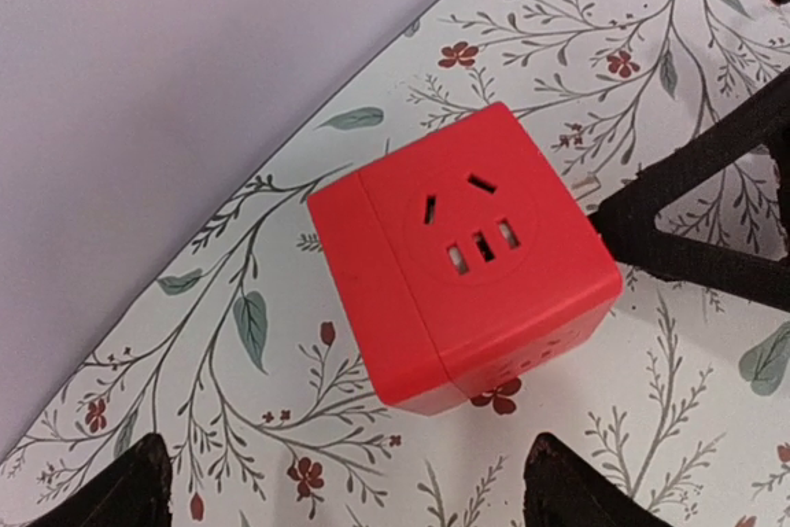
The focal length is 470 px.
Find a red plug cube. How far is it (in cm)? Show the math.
Pixel: (471, 269)
Endpoints: (348, 317), (575, 204)
Apparent size = √((575 − 348)² + (317 − 204)²) = 254 px
True size ≈ 5.7 cm
Distance from the camera = focal length × true size ÷ apparent size = 470 × 5.7 ÷ 254 = 10.5 cm
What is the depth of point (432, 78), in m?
0.201
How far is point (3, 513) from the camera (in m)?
0.177
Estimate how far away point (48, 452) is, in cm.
18.4
